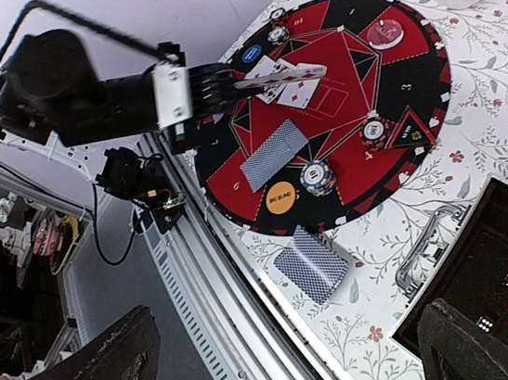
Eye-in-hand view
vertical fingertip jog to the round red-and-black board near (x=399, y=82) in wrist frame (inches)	0.5 up
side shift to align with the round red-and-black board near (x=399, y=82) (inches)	6.4 right
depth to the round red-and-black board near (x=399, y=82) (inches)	16.6
